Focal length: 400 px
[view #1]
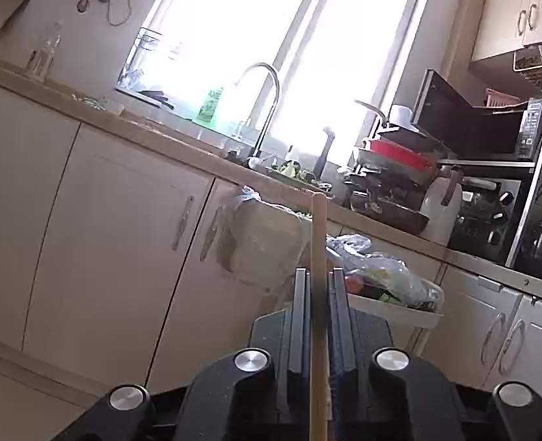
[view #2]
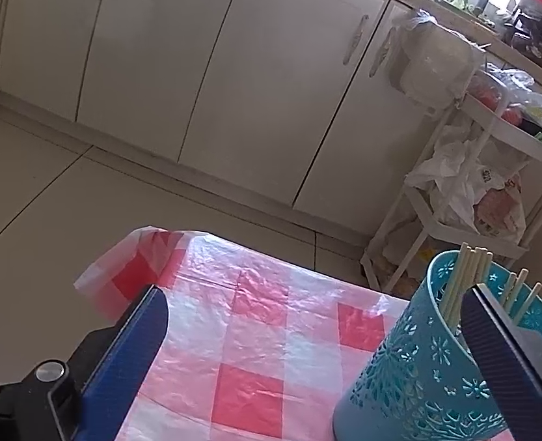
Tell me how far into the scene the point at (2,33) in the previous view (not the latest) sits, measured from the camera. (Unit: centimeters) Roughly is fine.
118
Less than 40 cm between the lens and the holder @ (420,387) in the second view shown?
yes
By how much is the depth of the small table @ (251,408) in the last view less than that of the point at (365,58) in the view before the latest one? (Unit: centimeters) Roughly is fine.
139
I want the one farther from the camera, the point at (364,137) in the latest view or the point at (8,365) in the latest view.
point at (364,137) in the latest view
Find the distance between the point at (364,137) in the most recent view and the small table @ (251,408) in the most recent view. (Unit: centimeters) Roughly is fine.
90
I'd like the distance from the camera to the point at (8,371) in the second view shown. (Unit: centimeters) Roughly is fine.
57
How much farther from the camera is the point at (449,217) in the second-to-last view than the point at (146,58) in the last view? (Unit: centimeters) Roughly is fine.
28
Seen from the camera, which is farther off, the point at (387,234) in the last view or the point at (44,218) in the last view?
point at (387,234) in the last view
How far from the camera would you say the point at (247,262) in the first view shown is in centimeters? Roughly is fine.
91
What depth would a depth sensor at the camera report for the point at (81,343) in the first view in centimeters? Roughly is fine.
98
